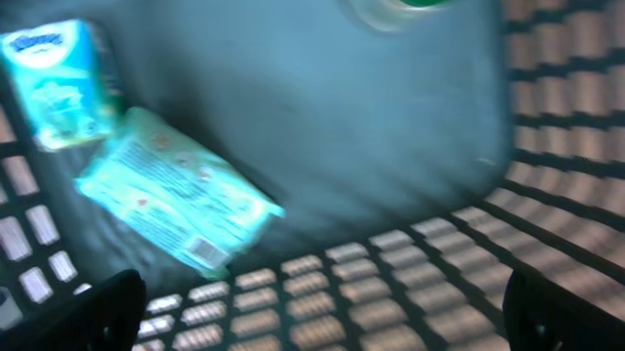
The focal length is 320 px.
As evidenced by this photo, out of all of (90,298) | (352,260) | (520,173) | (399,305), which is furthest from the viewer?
(520,173)

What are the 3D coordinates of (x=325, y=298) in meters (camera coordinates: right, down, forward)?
(0.007, 0.079, 0.203)

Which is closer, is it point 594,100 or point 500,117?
point 594,100

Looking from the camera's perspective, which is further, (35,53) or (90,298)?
(35,53)

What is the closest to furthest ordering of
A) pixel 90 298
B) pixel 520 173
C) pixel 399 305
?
pixel 90 298, pixel 399 305, pixel 520 173

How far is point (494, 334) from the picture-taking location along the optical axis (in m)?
0.15

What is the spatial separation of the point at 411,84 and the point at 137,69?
207 millimetres

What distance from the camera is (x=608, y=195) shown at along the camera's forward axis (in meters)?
0.19

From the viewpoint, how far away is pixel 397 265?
0.715 ft

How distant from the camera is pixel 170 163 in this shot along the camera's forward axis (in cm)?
21.8

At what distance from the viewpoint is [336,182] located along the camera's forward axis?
0.26m

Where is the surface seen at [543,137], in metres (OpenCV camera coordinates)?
(0.174, -0.029, 0.238)

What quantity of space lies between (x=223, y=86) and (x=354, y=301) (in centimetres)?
17.6

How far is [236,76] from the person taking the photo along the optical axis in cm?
23.5

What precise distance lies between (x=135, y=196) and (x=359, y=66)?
0.19 metres

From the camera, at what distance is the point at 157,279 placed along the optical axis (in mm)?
252

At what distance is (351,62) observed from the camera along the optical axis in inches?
9.65

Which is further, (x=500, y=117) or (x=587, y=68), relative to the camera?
(x=500, y=117)

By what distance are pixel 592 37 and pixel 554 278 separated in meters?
0.14

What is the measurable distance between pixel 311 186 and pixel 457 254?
0.12 metres

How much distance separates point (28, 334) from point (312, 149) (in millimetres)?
206

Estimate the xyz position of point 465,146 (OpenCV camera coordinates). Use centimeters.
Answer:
(13.0, -2.5, 27.1)

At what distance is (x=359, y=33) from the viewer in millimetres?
241
